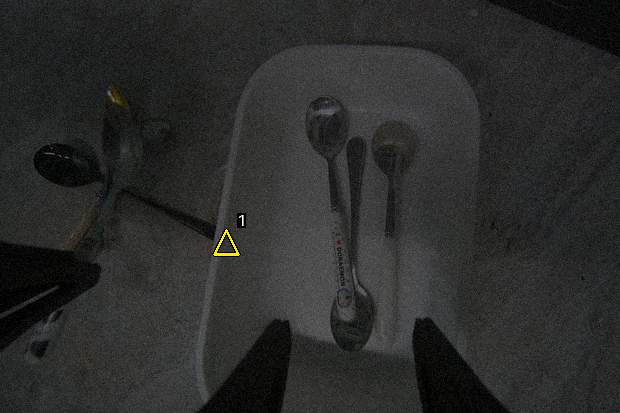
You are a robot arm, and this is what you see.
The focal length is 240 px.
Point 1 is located 11.3 cm from the end effector's fingertips.
